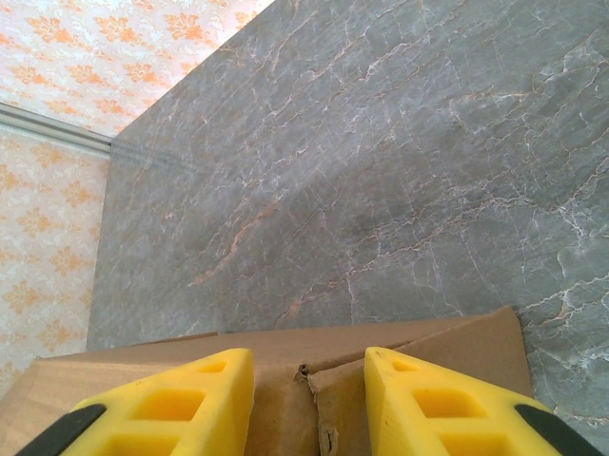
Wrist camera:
please estimate depth for the cardboard near (457, 342)
A rough figure will do. 14cm
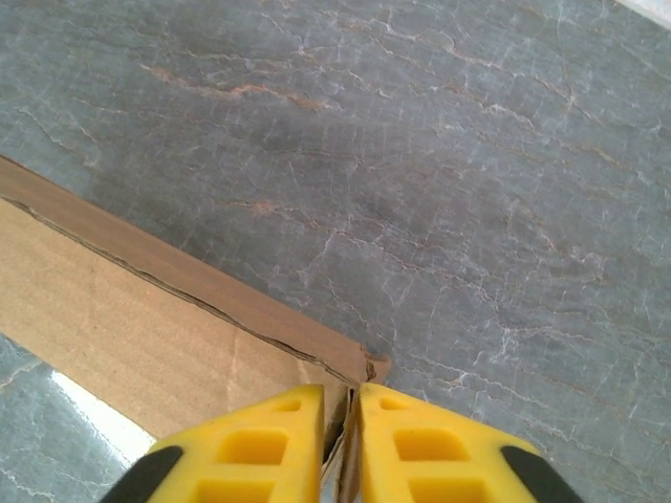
please estimate depth for the box near (137, 315)
A rough figure will do. 12cm
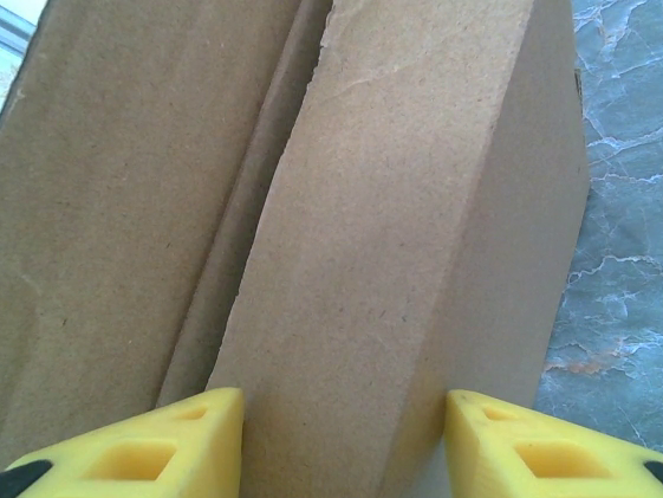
please estimate depth for the box near (410, 170)
A rough figure will do. 8cm
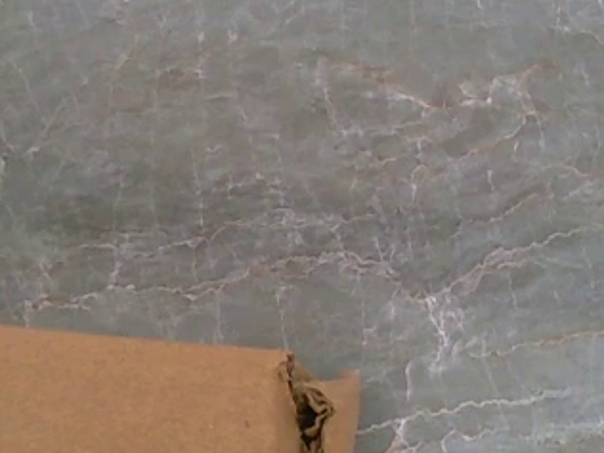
please estimate depth for the surface at (285, 230)
A rough figure will do. 27cm
